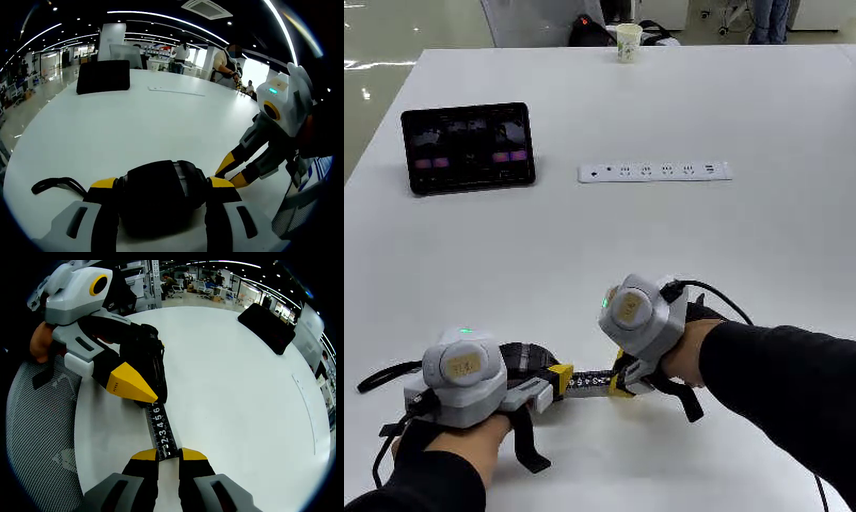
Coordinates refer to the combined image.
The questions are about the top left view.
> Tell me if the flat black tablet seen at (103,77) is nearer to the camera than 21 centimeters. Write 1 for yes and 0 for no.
0
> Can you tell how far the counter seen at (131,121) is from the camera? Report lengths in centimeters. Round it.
26 centimeters
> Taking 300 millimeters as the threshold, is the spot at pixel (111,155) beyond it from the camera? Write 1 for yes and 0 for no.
0
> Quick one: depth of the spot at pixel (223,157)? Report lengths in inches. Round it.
9 inches
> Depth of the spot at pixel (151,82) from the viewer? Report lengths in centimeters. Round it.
57 centimeters
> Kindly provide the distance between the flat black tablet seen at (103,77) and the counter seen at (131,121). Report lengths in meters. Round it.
0.27 meters
